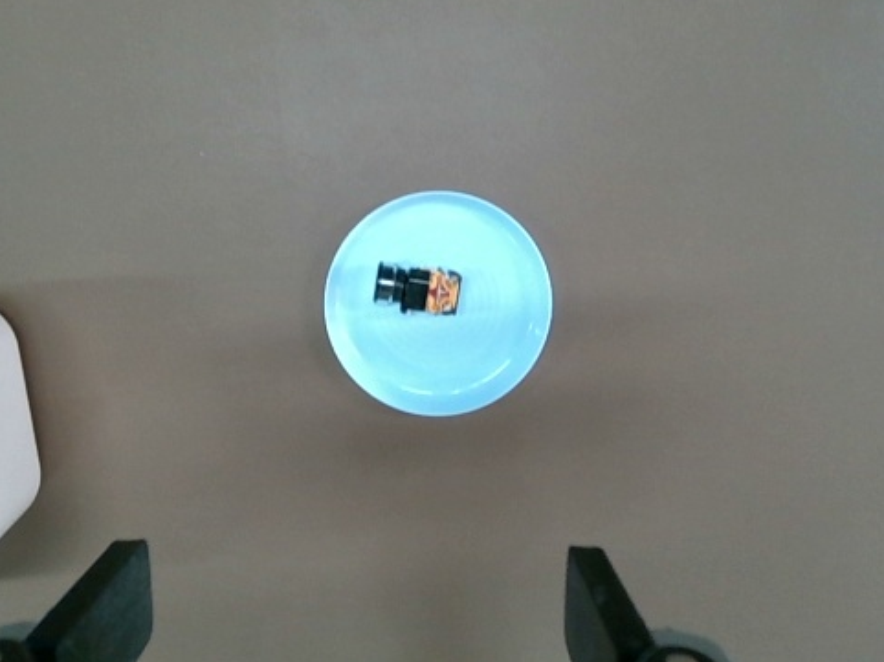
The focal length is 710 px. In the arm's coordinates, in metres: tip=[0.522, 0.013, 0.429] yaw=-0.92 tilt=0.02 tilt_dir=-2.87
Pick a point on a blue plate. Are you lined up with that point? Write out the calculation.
Blue plate: pixel (453, 367)
Spot straight below the gripper: (397, 307)
Error right in the image ~ 0.046 m
Error up in the image ~ -0.053 m
Image right, in the arm's axes = (cos(yaw), sin(yaw)) = (cos(-0.92), sin(-0.92)) = (0.606, -0.796)
Image up, in the arm's axes = (-sin(yaw), cos(yaw)) = (0.796, 0.606)
Move = error right * image right + error up * image up = 0.046 * (0.606, -0.796) + (-0.053) * (0.796, 0.606) = (-0.014, -0.069) m
Goal = tip + move = (0.522, 0.013) + (-0.014, -0.069) = (0.508, -0.056) m
Distance to move = sqrt((-0.014)**2 + (-0.069)**2) = 0.070 m
Lined up (within 0.02 m)? 0.070 >= 0.02, so no
